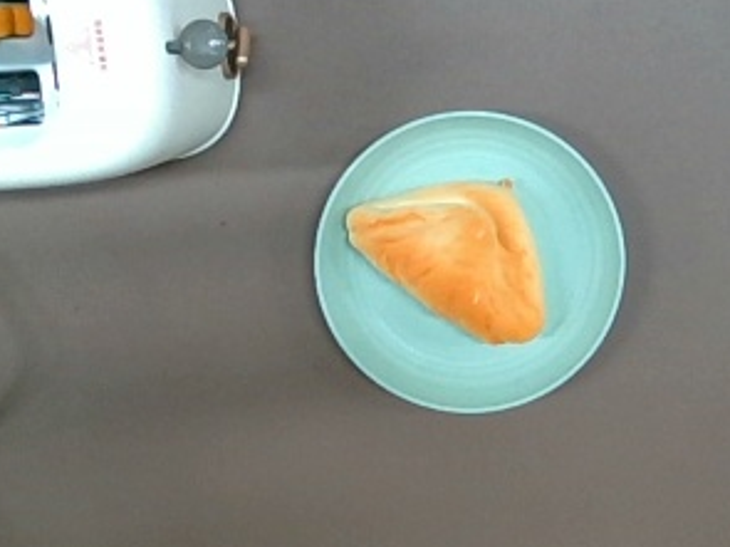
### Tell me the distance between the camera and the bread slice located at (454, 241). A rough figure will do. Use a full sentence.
The range from the camera to the bread slice located at (454, 241) is 23 in.

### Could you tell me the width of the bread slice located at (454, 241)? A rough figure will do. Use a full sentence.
To fit around the bread slice located at (454, 241), the fingers should spread 4 in.

